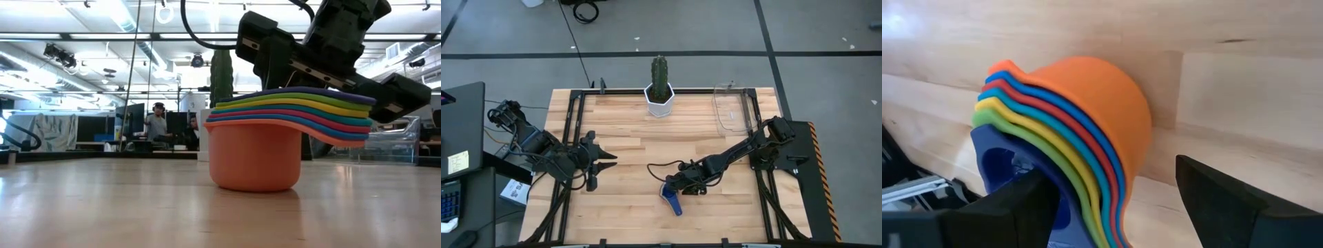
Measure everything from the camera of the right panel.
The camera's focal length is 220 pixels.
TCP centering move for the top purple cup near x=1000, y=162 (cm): 5.7 left / 0.3 up
